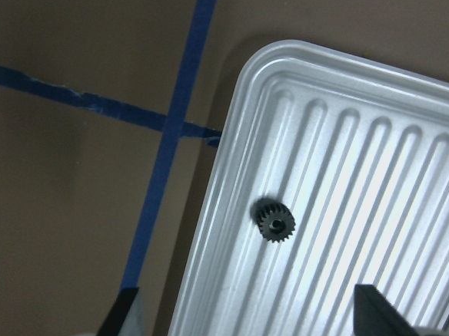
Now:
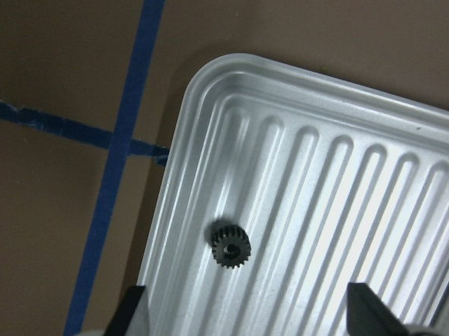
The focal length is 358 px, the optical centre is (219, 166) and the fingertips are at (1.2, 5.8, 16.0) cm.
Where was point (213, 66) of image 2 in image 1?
[264, 52]
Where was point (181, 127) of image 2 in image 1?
[233, 111]
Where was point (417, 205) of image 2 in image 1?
[448, 184]
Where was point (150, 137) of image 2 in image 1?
[201, 120]
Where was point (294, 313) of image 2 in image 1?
[331, 287]
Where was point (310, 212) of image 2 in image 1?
[349, 190]
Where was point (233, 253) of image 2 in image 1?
[278, 228]
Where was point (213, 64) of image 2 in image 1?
[264, 50]
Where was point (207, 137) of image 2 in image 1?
[254, 120]
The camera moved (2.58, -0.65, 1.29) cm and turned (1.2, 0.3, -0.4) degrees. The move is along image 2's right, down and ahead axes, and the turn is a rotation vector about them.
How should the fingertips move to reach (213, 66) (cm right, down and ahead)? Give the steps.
In image 1: (264, 52)
Lens distortion: small
Without the rotation = (264, 52) rotated by (-1.2, -0.3, 0.4) degrees = (263, 61)
Disparity in x = 263 - 213 = 50 px
Pixels from centre = 263 - 219 = 44 px
Depth = (focal length * move right - pixels from centre * move ahead) / disparity = (358 * 2.58 - 44 * 1.29) / 50 = (923.64 - 56.76) / 50 = 866.88 / 50 = 17.3 cm
Right of the camera = (x - centre x) * depth / focal length = (213 - 219) * 17.3 / 358 = -0.3 cm
Down from the camera = (y - centre y) * depth / focal length = (66 - 166) * 17.3 / 358 = -4.8 cm
Offset = (right, down, depth) - fingertips = (-0.3, -4.8, 17.3) - (1.2, 5.8, 16.0) = (-1.5, -10.6, 1.3) cm
Between the fingers? no
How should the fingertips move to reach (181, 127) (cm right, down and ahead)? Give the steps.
In image 1: (233, 111)
Lens distortion: small
Without the rotation = (233, 111) rotated by (-1.2, -0.3, 0.4) degrees = (231, 119)
Disparity in x = 231 - 181 = 50 px
Pixels from centre = 231 - 219 = 12 px
Depth = (focal length * move right - pixels from centre * move ahead) / disparity = (358 * 2.58 - 12 * 1.29) / 50 = (923.64 - 15.48) / 50 = 908.16 / 50 = 18.2 cm
Right of the camera = (x - centre x) * depth / focal length = (181 - 219) * 18.2 / 358 = -1.9 cm
Down from the camera = (y - centre y) * depth / focal length = (127 - 166) * 18.2 / 358 = -2.0 cm
Offset = (right, down, depth) - fingertips = (-1.9, -2.0, 18.2) - (1.2, 5.8, 16.0) = (-3.1, -7.8, 2.2) cm
Between the fingers? no
